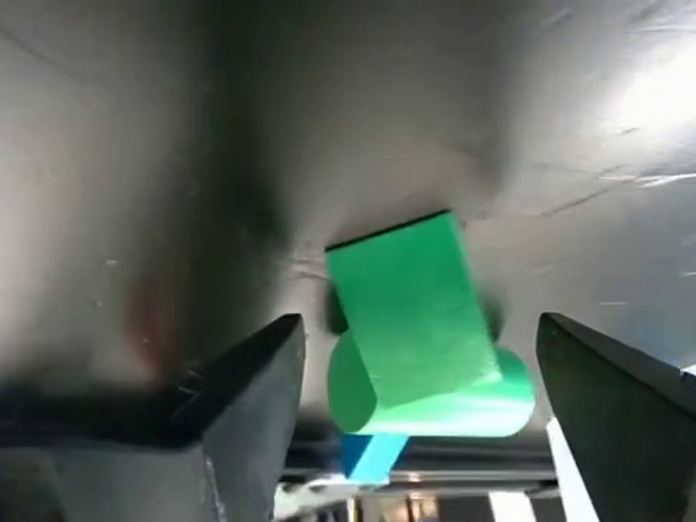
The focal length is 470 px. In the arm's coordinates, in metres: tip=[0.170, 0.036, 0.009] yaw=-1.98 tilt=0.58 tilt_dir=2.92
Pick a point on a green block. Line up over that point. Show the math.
Green block: at (419, 341)
Going straight down, the gripper lands at: (433, 338)
Error right in the picture ≈ -0.004 m
Error up in the picture ≈ 0.001 m
Picture right, in the arm's axes = (cos(yaw), sin(yaw)) = (cos(-1.98), sin(-1.98)) = (-0.398, -0.917)
Picture up, in the arm's axes = (-sin(yaw), cos(yaw)) = (0.917, -0.398)
Move = error right * picture right + error up * picture up = -0.004 * (-0.398, -0.917) + 0.001 * (0.917, -0.398) = (0.003, 0.003) m
New position = tip + move = (0.170, 0.036) + (0.003, 0.003) = (0.173, 0.039) m
Length of the move = sqrt(0.003^2 + 0.003^2) = 0.004 m
Lined up before moving (within 0.02 m)? 0.004 < 0.02, so yes
